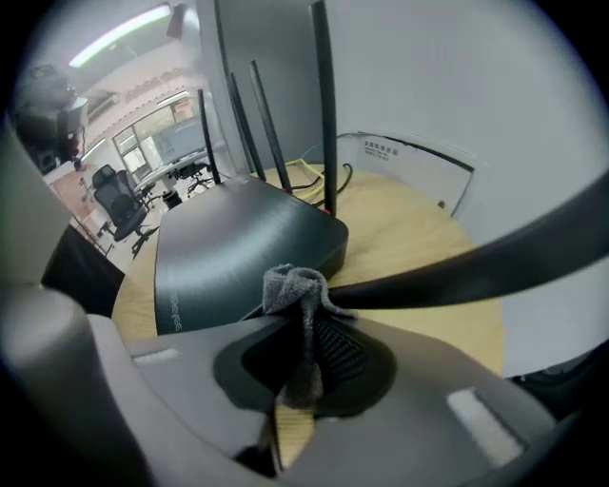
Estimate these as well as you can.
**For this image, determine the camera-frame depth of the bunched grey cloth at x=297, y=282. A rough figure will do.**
The bunched grey cloth at x=297, y=282 has a depth from the camera of 4 in.

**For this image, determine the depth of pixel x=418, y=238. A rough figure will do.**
Pixel x=418, y=238 has a depth from the camera of 6 in.

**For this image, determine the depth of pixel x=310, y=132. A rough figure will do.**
Pixel x=310, y=132 has a depth from the camera of 20 in.

